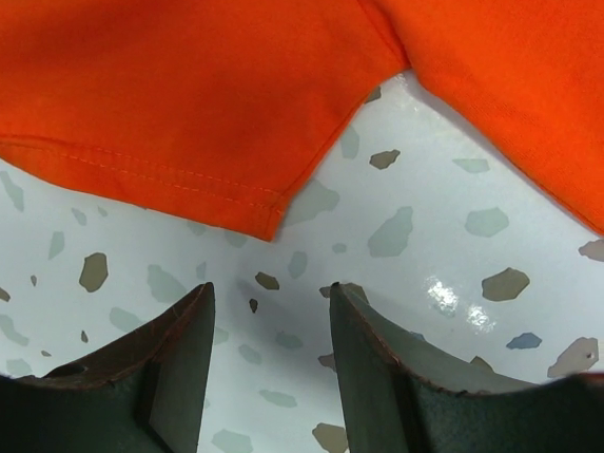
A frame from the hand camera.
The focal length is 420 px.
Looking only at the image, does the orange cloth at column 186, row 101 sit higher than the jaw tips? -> yes
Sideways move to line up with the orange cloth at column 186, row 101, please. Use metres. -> left: 0.031 m
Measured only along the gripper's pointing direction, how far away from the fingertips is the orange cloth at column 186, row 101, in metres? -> 0.054 m
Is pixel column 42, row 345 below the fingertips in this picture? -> yes
